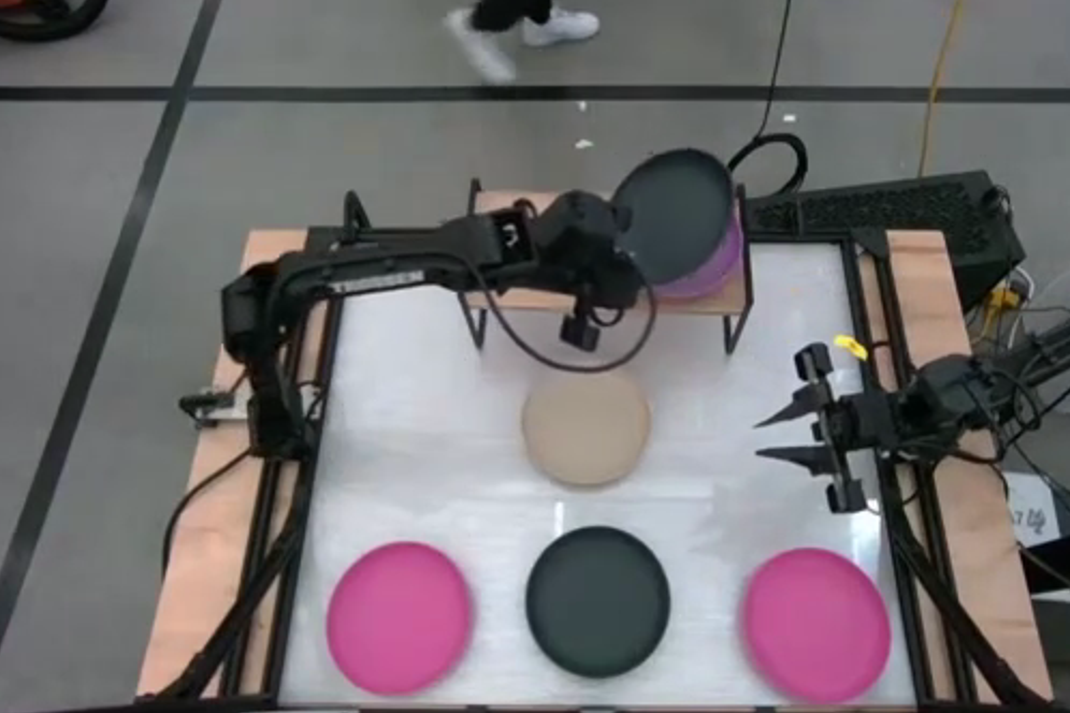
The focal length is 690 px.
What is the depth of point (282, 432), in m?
0.918
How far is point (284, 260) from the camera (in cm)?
66.9
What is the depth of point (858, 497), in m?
0.686
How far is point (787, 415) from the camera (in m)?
0.723
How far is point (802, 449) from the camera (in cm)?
71.3
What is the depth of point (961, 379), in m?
0.657
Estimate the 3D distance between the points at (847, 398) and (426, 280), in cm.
45.4
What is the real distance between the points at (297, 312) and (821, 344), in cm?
54.2
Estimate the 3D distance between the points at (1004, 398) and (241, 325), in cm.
80.0
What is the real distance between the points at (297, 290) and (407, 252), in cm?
11.1
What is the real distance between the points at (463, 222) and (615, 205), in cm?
18.9
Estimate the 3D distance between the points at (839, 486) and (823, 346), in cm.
14.7
